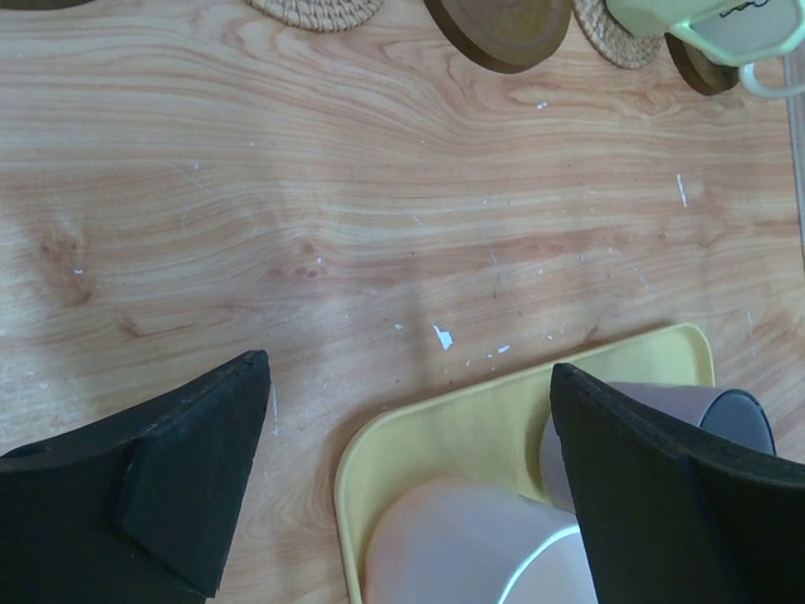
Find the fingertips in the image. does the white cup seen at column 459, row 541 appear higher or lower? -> In the image, the white cup seen at column 459, row 541 appears lower than the fingertips.
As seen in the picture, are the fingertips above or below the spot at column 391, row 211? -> The fingertips appear below the spot at column 391, row 211 in the picture.
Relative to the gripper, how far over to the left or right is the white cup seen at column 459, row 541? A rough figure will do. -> Maybe 2 cm right.
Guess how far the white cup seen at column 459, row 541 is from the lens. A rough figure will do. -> It's about 18 cm away.
